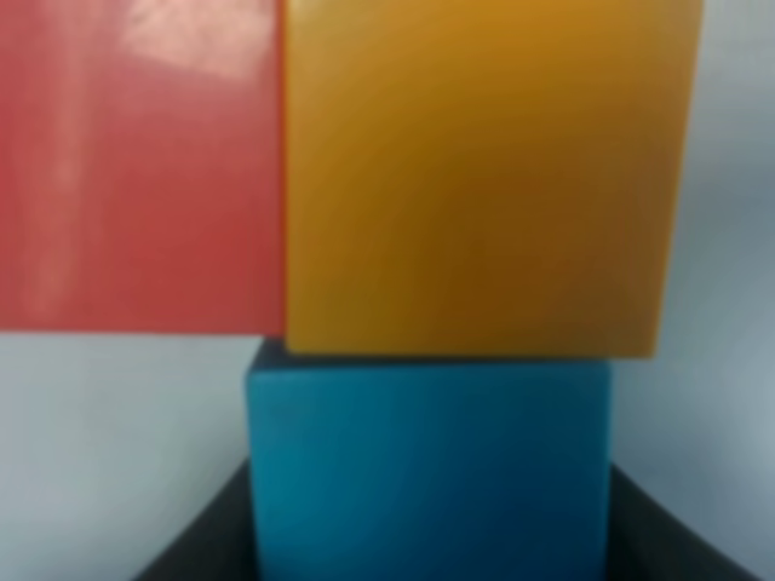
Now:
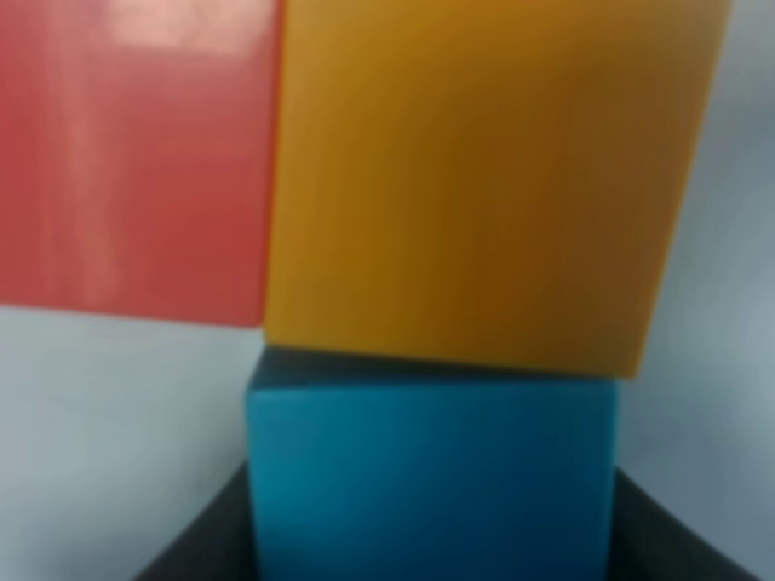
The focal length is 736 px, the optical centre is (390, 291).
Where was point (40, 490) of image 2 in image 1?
[57, 508]
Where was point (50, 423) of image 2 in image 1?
[83, 443]
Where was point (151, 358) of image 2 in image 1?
[196, 397]
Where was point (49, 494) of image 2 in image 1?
[64, 512]
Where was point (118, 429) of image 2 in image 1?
[147, 459]
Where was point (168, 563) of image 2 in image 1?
on the gripper
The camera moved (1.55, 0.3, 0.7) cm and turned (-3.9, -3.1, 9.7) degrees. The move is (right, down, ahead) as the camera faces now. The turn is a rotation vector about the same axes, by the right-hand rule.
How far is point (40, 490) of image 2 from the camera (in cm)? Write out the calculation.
Same point in image 1: (57, 508)
Lens distortion: small
With the camera's turn undone = (57, 508) rotated by (3.9, 3.1, -9.7) degrees = (145, 498)
Parallax in x = 145 − 40 = 105 px
Pixels from centre = 145 − 390 = -245 px
Depth = (focal length × move right − pixels from centre × move ahead) / parallax = (736 × 1.55 − (-245) × 0.7) / 105 = (1140.8 − (-171.5)) / 105 = 1312.3 / 105 = 12.5 cm
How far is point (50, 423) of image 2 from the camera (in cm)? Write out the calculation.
Same point in image 1: (83, 443)
Lens distortion: small
With the camera's turn undone = (83, 443) rotated by (3.9, 3.1, -9.7) degrees = (157, 434)
Parallax in x = 157 − 50 = 107 px
Pixels from centre = 157 − 390 = -233 px
Depth = (focal length × move right − pixels from centre × move ahead) / parallax = (736 × 1.55 − (-233) × 0.7) / 107 = (1140.8 − (-163.1)) / 107 = 1303.9 / 107 = 12.2 cm
